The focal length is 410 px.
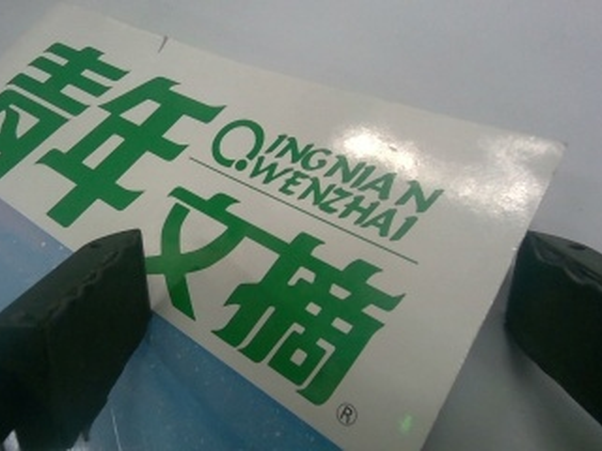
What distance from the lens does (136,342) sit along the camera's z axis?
88mm

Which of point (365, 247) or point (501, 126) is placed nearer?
point (365, 247)

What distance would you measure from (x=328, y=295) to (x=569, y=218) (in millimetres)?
66

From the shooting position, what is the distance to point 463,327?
8.6 centimetres

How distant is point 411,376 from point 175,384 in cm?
5.1

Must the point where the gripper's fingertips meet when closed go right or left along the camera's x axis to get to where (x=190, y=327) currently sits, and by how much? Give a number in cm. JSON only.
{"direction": "left", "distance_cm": 3.2}

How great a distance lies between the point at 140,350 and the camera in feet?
0.31

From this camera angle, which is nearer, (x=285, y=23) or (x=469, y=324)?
(x=469, y=324)

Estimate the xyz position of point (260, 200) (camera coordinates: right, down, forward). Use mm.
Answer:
(-11, -7, 112)

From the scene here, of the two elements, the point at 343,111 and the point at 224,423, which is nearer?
the point at 224,423

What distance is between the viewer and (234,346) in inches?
3.64

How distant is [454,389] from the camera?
0.310 feet

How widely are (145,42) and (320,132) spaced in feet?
0.29

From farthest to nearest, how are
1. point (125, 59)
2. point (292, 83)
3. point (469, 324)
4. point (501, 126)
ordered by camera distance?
point (125, 59), point (292, 83), point (501, 126), point (469, 324)

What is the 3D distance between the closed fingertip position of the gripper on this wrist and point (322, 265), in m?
0.02

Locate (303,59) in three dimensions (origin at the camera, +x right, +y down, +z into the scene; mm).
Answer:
(1, -59, 144)

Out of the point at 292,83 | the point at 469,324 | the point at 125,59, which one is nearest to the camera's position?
the point at 469,324

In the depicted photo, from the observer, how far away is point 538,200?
106 millimetres

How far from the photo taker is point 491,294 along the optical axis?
0.288ft

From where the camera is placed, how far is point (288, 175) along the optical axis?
112mm

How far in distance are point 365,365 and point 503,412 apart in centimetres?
3.4

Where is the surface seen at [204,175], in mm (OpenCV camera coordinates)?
(-31, -16, 130)

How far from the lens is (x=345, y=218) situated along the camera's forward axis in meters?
0.10

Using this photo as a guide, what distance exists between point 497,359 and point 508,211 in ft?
0.11

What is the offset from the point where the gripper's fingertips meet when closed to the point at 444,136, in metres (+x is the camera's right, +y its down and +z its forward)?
(0.035, -0.032, 0.006)

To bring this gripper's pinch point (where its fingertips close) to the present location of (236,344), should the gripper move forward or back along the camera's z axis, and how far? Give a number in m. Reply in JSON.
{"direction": "back", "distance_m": 0.020}
